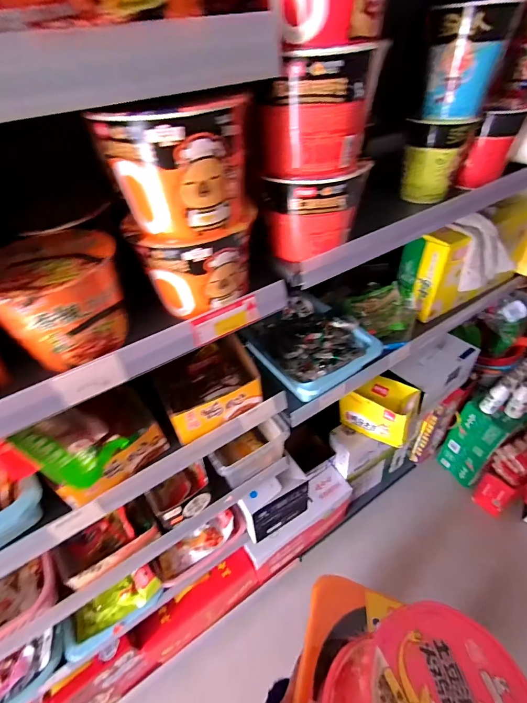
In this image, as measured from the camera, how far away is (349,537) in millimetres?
1594

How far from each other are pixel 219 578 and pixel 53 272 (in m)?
0.950

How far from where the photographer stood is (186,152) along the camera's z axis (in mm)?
282

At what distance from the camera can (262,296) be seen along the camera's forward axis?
1.429 ft

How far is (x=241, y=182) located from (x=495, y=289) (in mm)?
878

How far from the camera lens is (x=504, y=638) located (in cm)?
153.3

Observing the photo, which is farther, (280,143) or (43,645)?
(43,645)

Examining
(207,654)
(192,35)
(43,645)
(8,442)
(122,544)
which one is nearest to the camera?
(192,35)

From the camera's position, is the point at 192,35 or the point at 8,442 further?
the point at 8,442

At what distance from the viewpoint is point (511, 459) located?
115.6 centimetres

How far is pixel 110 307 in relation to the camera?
365 mm

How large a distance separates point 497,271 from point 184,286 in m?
0.738

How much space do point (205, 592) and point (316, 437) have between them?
528mm

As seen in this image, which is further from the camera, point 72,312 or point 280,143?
point 280,143

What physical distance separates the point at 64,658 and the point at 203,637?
492mm

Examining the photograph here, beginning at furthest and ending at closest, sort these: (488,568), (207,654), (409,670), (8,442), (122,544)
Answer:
(488,568), (207,654), (122,544), (8,442), (409,670)

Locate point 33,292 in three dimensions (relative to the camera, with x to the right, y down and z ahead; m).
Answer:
(-0.195, -0.051, 0.293)

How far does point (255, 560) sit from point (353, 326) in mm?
713

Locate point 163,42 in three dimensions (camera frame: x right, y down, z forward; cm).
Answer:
(-7.8, -23.9, 26.6)

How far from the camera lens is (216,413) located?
1.736ft

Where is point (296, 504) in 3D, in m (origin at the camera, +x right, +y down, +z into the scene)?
(0.079, 0.370, 0.832)

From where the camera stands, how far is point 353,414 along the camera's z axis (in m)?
1.003

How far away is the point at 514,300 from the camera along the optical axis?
4.029ft
